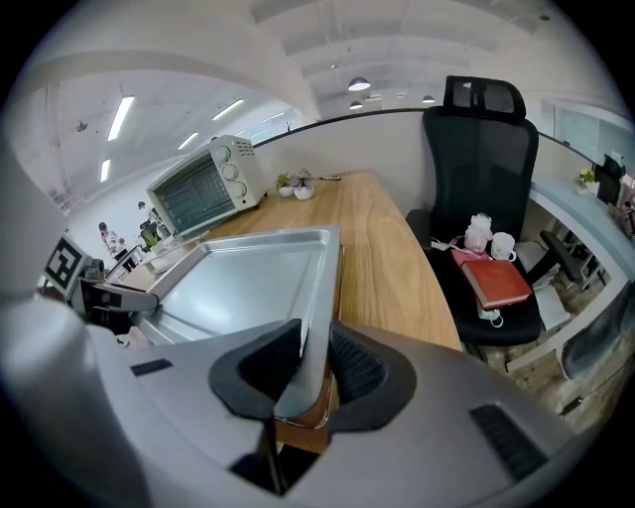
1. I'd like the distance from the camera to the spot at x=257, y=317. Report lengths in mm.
137
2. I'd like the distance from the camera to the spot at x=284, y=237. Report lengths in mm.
210
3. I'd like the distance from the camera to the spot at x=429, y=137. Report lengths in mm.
439
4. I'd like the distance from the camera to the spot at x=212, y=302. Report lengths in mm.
156
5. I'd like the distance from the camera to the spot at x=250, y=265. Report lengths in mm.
197
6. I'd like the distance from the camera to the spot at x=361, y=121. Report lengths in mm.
498
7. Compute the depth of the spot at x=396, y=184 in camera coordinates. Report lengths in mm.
624
